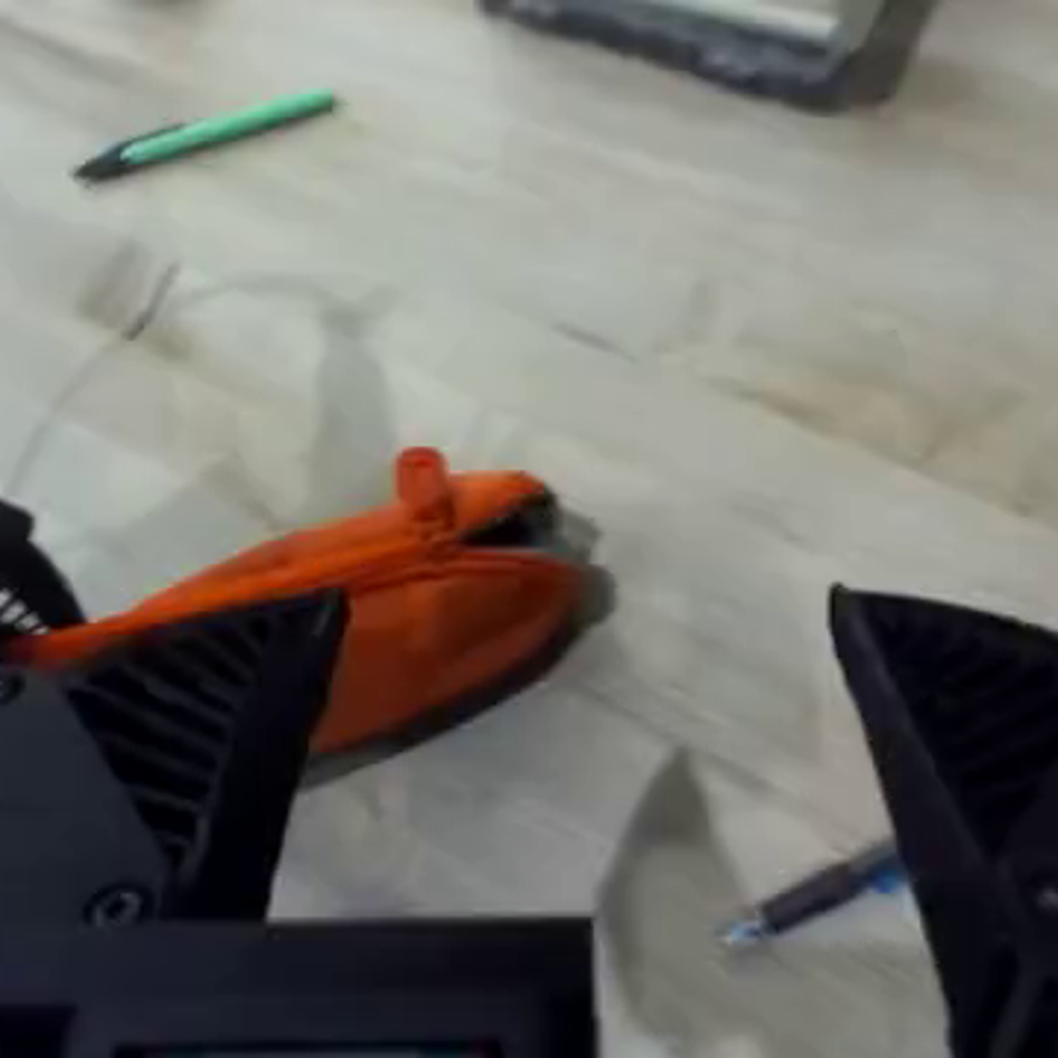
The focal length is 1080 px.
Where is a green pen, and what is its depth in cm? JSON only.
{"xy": [204, 133], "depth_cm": 54.3}
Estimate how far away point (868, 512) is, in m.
0.409
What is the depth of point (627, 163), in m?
0.488
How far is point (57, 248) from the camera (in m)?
0.551
